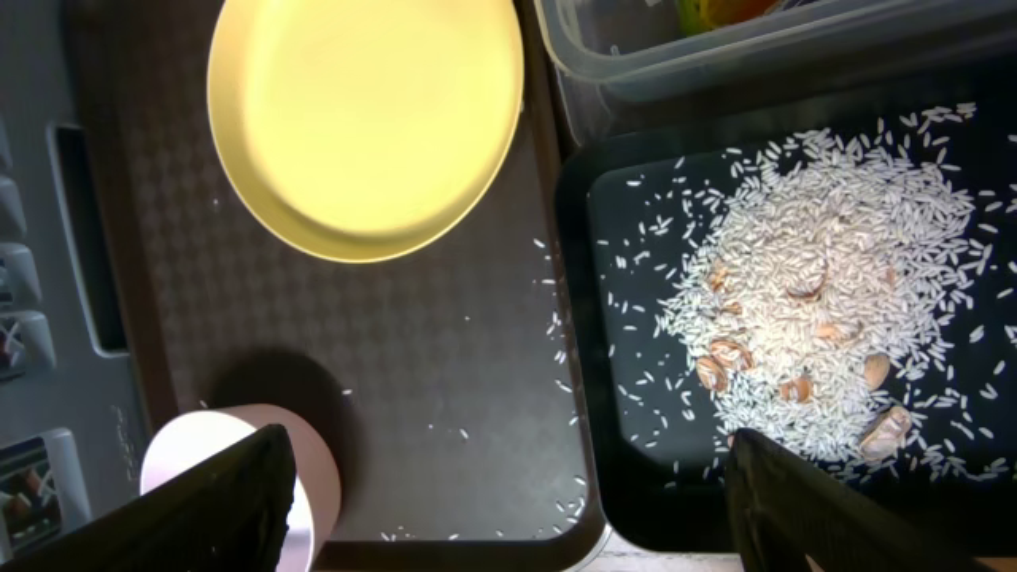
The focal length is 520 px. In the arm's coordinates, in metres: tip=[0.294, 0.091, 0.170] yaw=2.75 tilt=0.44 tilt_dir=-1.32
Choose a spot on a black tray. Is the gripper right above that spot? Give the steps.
Black tray: pixel (669, 517)
Spot straight below the gripper: (598, 324)
Gap right in the picture ≈ 0.038 m
Gap up in the picture ≈ -0.094 m
Picture right, in the arm's axes = (cos(yaw), sin(yaw)) = (cos(2.75), sin(2.75)) = (-0.924, 0.382)
Picture up, in the arm's axes = (-sin(yaw), cos(yaw)) = (-0.382, -0.924)
Move = gap right × picture right + gap up × picture up = 0.038 × (-0.924, 0.382) + (-0.094) × (-0.382, -0.924) = (0.001, 0.101) m
New position = tip + move = (0.294, 0.091) + (0.001, 0.101) = (0.295, 0.192) m
Length of the move = √(0.001² + 0.101²) = 0.101 m
Lined up (within 0.02 m)? 0.101 ≥ 0.02, so no
